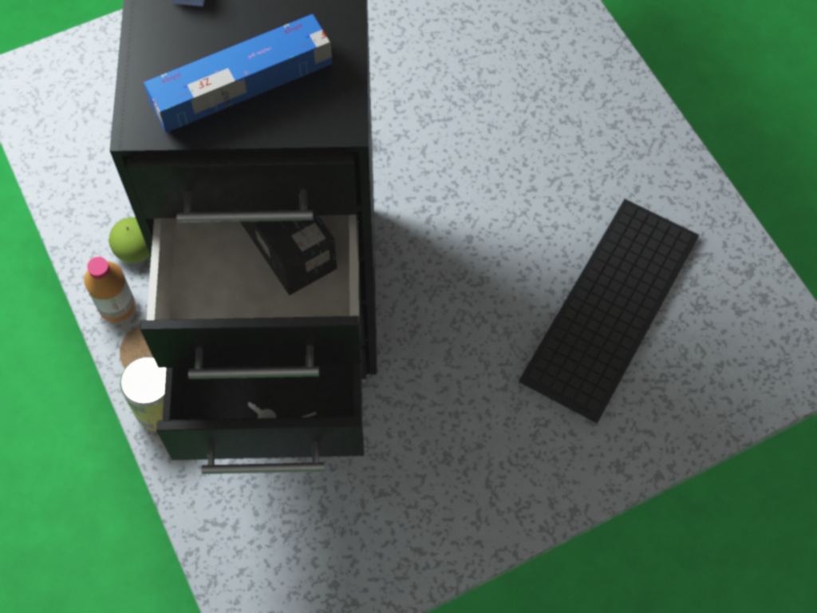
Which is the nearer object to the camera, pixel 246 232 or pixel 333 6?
pixel 333 6

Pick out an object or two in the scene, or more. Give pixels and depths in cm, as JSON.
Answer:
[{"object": "can", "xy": [144, 390], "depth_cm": 166.3}, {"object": "bottle", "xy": [108, 290], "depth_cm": 174.3}]

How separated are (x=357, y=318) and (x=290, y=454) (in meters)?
0.246

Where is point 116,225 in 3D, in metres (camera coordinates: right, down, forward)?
(-0.444, -0.123, 1.832)

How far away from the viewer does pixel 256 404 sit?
1.500m

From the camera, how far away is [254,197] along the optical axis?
130.1 centimetres

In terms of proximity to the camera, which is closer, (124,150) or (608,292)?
(124,150)

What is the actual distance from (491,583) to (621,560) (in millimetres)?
252

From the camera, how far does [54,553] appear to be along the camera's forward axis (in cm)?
229.3

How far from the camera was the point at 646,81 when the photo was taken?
2027 millimetres

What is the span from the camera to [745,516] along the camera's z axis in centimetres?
233.6

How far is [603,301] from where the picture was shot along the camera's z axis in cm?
183.2

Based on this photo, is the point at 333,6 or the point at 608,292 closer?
the point at 333,6

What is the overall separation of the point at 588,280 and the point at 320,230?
60.1 cm

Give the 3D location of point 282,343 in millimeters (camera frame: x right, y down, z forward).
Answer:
(-139, 41, 1336)

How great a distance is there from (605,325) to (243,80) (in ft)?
2.596

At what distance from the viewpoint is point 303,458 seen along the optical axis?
5.702 ft

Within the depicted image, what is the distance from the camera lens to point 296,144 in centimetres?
123.9
